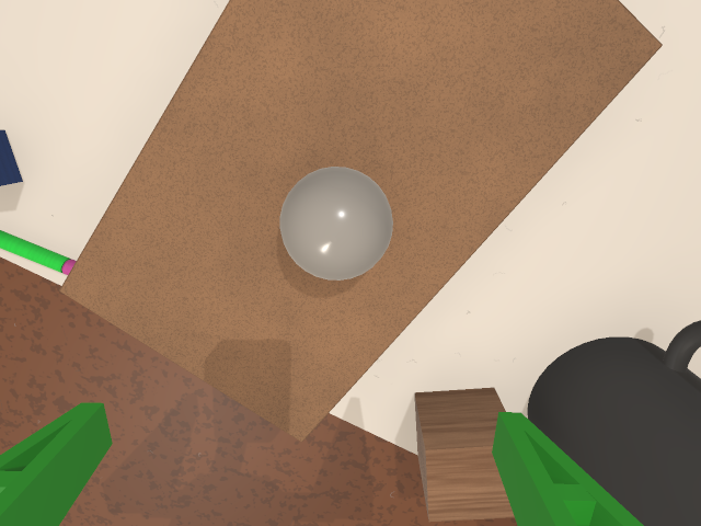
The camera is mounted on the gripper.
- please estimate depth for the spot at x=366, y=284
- The camera sees the spot at x=366, y=284 at a depth of 19.0 centimetres.
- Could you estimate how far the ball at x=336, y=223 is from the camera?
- The range from the camera to the ball at x=336, y=223 is 14.0 centimetres.
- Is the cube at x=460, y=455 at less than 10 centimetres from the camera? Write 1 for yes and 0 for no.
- 0
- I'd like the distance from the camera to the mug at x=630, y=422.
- The camera's distance to the mug at x=630, y=422 comes out to 18.3 centimetres.
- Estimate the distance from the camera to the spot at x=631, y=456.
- The spot at x=631, y=456 lies at roughly 17.2 centimetres from the camera.
